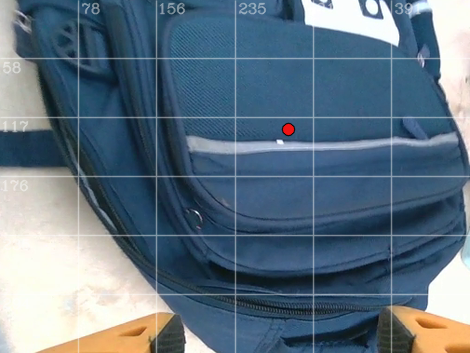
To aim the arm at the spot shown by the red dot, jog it 0.4 centimeters right and 0.9 centimeters up.
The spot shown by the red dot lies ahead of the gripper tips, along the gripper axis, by 15.0 centimeters.
